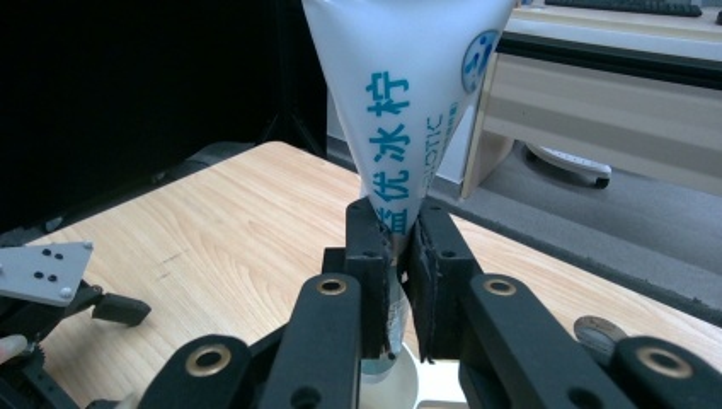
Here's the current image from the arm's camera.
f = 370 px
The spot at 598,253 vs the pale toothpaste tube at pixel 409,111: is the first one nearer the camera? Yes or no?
no

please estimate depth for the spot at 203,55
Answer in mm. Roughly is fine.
That's 1166 mm.

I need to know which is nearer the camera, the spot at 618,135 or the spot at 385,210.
The spot at 385,210 is nearer the lens.

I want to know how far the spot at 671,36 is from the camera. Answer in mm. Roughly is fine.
That's 928 mm.

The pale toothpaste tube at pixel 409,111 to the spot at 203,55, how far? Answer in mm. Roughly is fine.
Roughly 1293 mm in a straight line.

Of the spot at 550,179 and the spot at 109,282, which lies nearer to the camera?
The spot at 109,282 is closer to the camera.

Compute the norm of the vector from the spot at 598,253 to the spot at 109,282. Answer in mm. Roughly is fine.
About 1535 mm apart.

